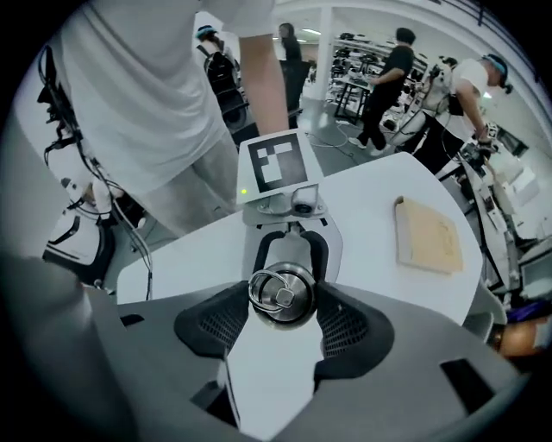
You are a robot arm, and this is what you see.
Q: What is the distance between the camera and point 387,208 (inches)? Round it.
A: Estimated at 11 inches.
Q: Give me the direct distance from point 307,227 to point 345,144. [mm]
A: Roughly 2143 millimetres.
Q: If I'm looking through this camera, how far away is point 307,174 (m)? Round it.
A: That's 0.12 metres.
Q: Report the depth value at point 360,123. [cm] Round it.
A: That's 205 centimetres.
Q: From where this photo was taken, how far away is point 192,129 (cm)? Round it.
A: 27 centimetres from the camera.
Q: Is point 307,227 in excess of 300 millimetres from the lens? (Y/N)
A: N
